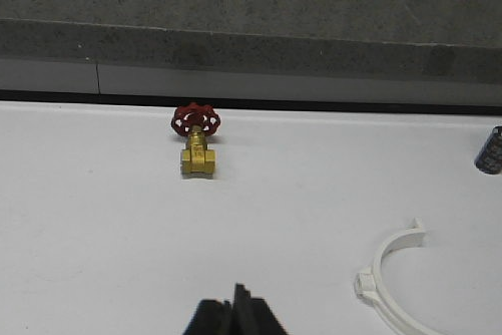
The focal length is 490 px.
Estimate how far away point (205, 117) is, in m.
0.523
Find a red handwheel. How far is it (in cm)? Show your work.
Location: (194, 114)
Edges: (172, 119), (219, 119)
Apparent size = 219 − 172 = 47 px
Physical size ≈ 5.0 cm
Depth = focal length × physical size ÷ apparent size = 490 × 5.0 ÷ 47 = 52.1 cm
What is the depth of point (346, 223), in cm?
47.5
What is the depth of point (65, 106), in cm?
56.2
